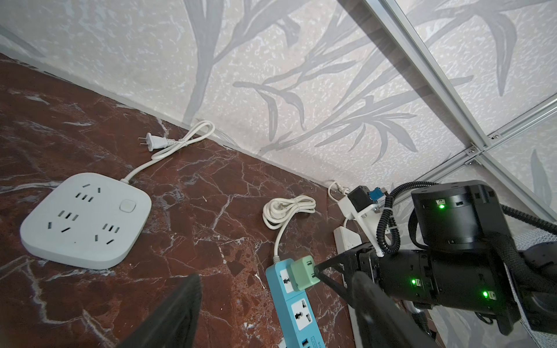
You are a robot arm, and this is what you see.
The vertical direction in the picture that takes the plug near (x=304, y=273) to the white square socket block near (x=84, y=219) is up.
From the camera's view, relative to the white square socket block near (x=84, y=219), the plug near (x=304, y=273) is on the right.
